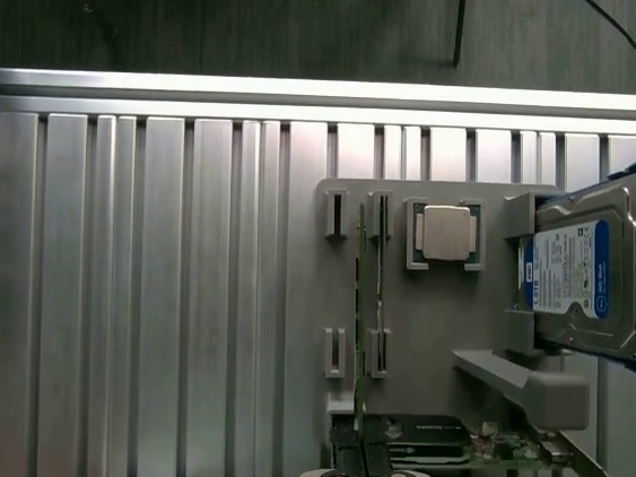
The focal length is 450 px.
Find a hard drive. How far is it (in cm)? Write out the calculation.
Position in the image: (603, 260)
Edges: (600, 355), (610, 181)
Span in the image = √((610 − 600)² + (355 − 181)²) = 174 px
Physical span ≈ 10.2 cm
Depth = focal length × physical span / span in the image = 450 × 10.2 / 174 = 26.4 cm
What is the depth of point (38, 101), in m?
0.362
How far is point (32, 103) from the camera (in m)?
0.361
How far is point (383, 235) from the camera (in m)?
0.347
